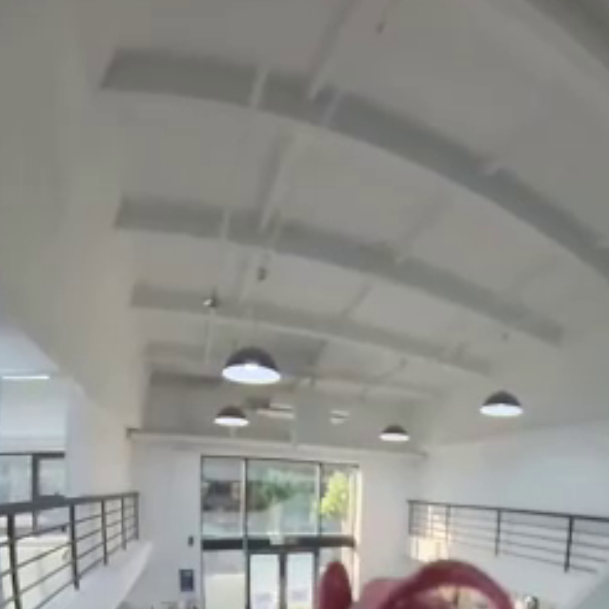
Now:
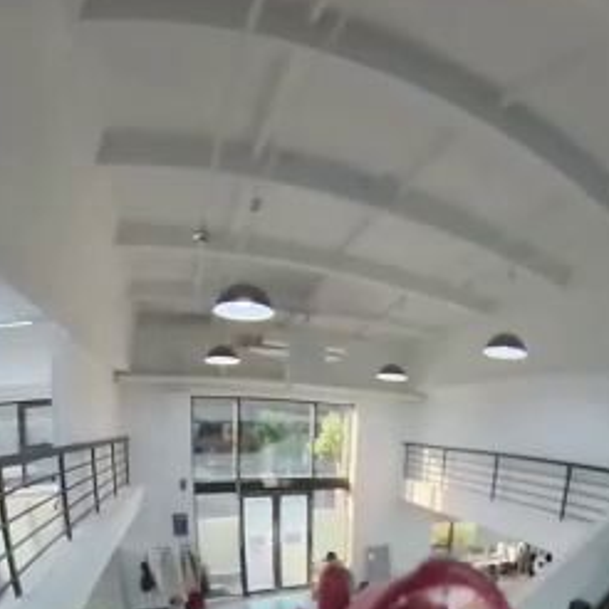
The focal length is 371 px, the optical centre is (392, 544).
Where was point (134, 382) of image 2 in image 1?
[146, 440]
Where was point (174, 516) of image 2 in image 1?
[181, 571]
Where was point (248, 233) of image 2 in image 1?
[255, 301]
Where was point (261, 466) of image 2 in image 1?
[268, 524]
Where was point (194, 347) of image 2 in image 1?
[204, 408]
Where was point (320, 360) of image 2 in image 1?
[325, 421]
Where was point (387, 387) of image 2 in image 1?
[390, 447]
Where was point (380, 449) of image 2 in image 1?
[384, 507]
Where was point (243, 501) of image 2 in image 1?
[250, 558]
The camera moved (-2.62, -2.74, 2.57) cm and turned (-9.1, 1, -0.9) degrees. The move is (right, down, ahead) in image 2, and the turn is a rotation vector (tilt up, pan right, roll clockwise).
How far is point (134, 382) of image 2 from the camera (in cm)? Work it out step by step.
Same point in image 1: (146, 440)
Lens distortion: too large to triangulate
Depth by eye ≈ 531.7 cm
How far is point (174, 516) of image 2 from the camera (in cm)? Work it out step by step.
Same point in image 1: (181, 571)
Lens distortion: too large to triangulate
Depth by eye ≈ 646.3 cm
